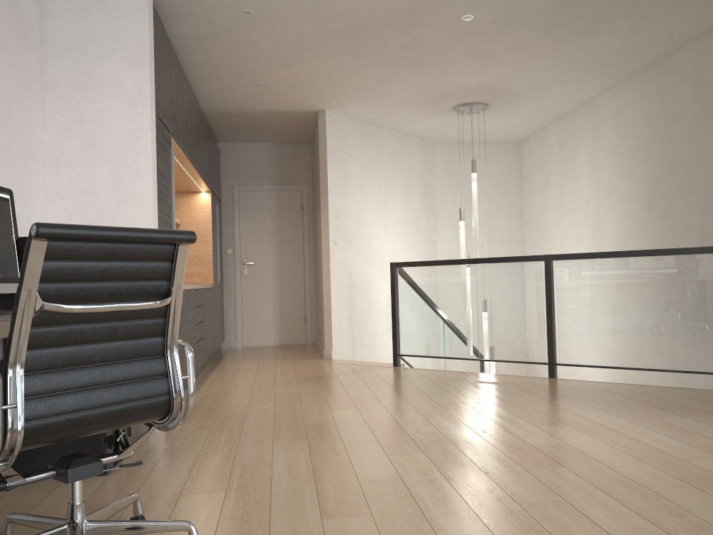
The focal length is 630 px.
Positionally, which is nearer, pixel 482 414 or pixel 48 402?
pixel 48 402

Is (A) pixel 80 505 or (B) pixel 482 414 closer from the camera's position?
(A) pixel 80 505

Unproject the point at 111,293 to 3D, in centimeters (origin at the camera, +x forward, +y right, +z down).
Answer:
(171, -67, 7)

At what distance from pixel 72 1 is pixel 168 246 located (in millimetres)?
2617

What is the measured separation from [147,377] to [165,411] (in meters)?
0.12

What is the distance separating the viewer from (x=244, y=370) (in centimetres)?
613

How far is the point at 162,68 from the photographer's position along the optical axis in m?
4.13

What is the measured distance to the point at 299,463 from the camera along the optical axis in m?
2.89

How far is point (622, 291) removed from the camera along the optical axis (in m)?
4.77

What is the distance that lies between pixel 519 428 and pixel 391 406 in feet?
3.20

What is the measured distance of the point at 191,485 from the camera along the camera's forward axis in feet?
8.60

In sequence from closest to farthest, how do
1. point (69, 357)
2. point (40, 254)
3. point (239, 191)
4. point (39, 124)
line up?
point (40, 254) < point (69, 357) < point (39, 124) < point (239, 191)

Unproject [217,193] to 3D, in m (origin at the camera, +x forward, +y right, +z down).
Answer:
(7.74, -1.71, -0.91)

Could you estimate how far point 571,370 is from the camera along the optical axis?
290 inches

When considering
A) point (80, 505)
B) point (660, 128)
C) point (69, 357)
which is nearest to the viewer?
point (69, 357)

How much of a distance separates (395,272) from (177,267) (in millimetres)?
4312

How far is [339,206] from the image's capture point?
6956mm

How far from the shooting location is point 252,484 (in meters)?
2.61

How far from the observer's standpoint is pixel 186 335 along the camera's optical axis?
16.1 feet

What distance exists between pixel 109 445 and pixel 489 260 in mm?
3993

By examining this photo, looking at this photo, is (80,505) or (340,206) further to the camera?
(340,206)

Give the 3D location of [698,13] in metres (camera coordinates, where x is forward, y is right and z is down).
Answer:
(4.56, 2.48, -1.84)

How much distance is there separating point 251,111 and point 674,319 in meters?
4.61
